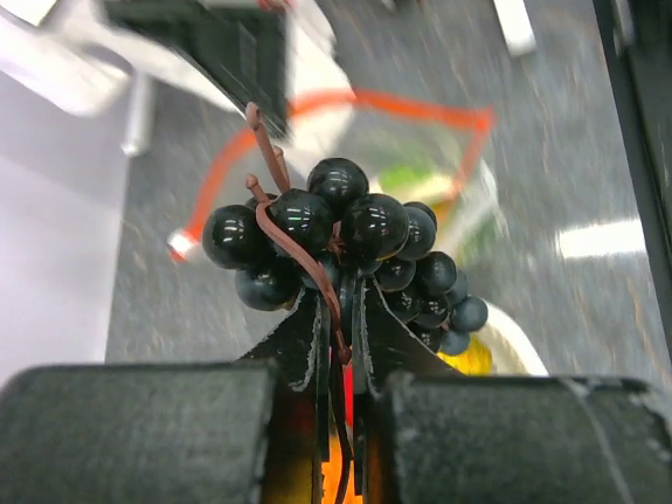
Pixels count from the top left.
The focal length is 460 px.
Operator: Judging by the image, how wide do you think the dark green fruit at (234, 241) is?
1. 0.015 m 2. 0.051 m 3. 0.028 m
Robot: 1
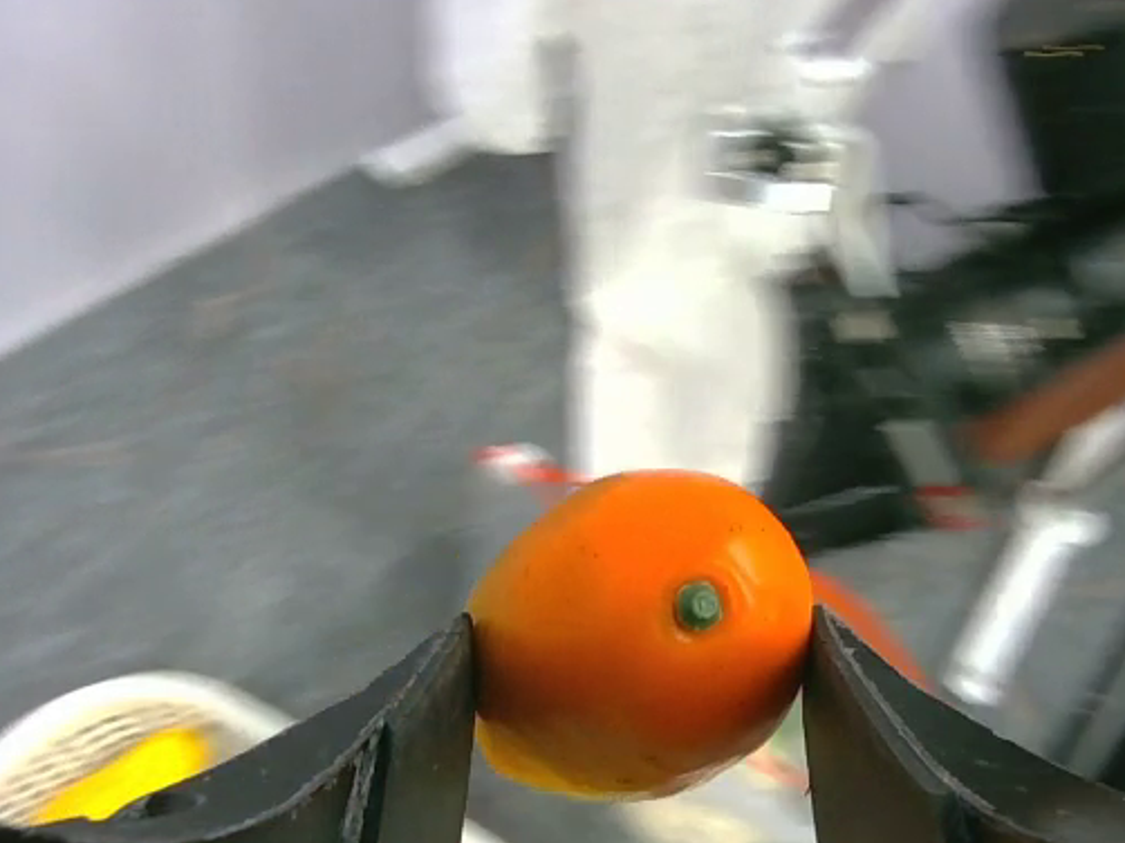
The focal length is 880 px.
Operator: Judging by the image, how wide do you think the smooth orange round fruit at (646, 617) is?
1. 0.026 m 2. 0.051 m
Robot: 2
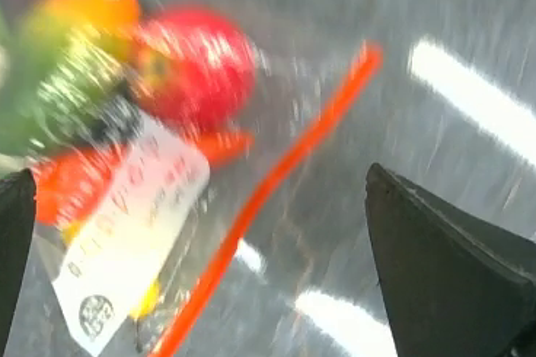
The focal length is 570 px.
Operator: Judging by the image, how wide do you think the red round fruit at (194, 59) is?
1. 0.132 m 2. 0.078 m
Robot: 2
